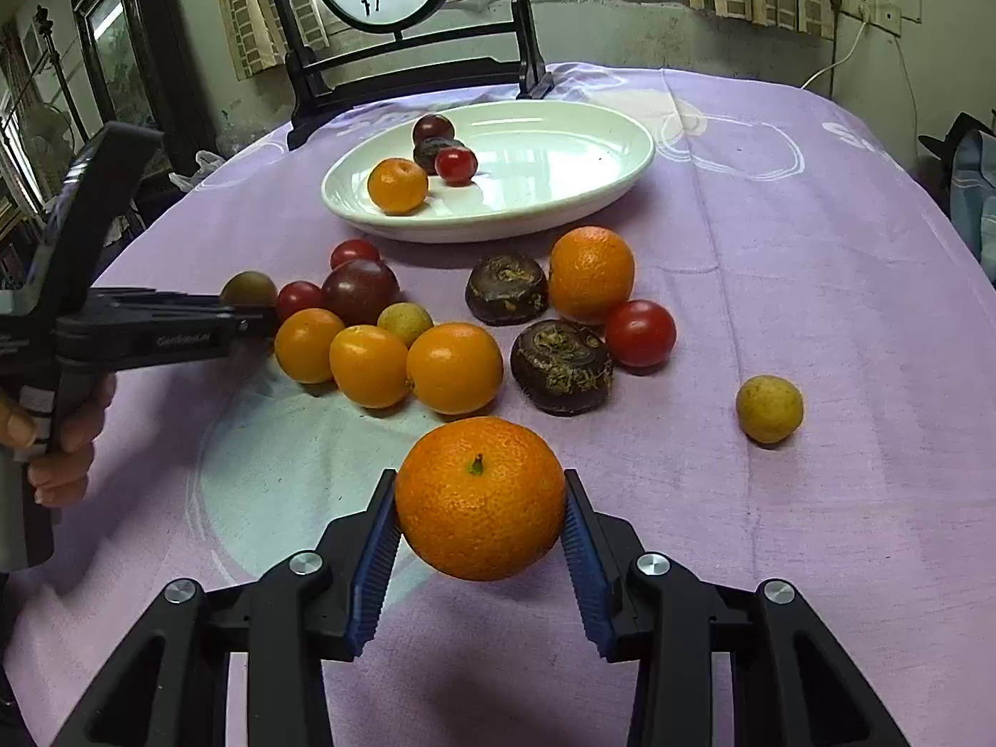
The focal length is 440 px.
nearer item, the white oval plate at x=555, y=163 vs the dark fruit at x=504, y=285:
dark fruit
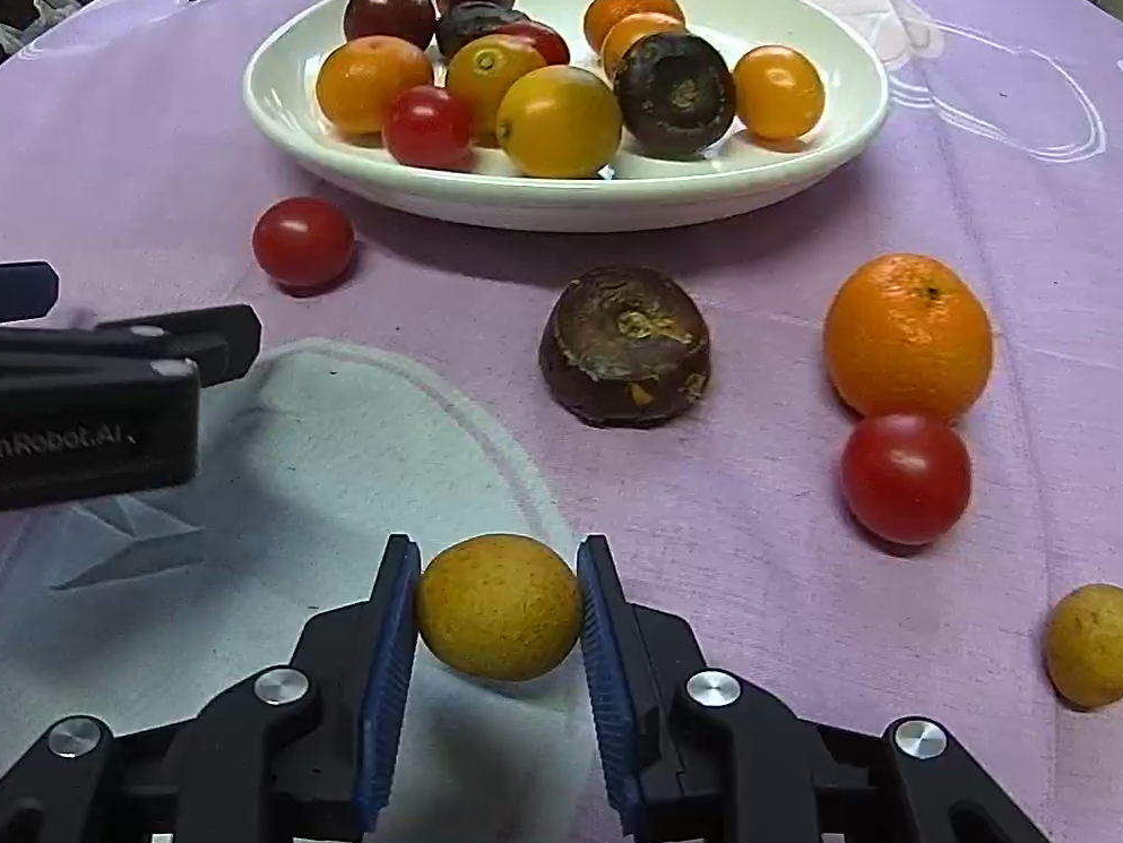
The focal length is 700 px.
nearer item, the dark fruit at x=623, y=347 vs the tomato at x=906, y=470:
tomato
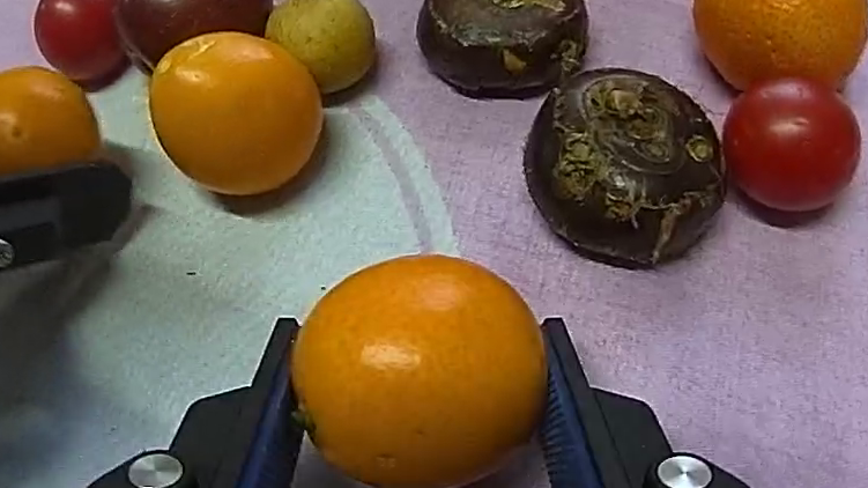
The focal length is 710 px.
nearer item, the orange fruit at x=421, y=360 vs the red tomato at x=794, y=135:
orange fruit
